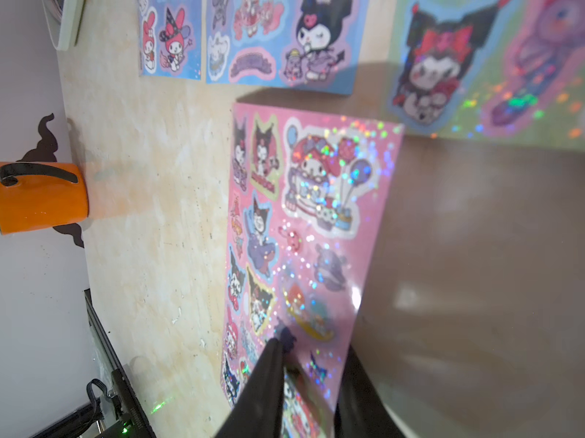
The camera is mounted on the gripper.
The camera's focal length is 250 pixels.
Looking through the wrist camera, the vertical separation between the gripper's forward line and the sticker sheet seen at (275,43) is 99 mm up.
Measured left/right from the fingertips, the sticker sheet seen at (275,43) sits 12 mm to the left.
The forward distance from the fingertips along the approach axis to the sticker sheet seen at (275,43) is 41 mm.
